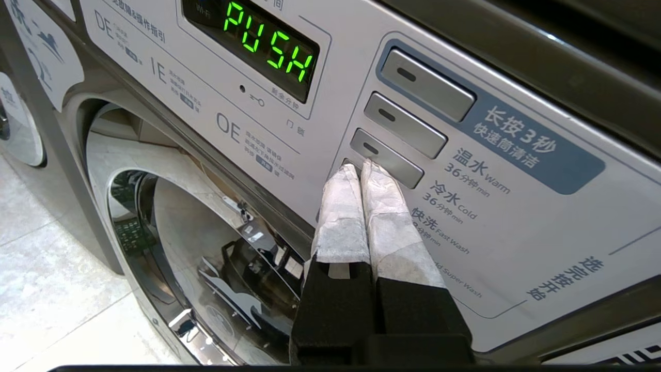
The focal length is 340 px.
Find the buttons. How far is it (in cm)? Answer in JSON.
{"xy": [387, 157], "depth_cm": 12.5}
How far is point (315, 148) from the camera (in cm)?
14.2
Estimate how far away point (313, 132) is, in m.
0.138
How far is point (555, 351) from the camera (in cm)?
12.6
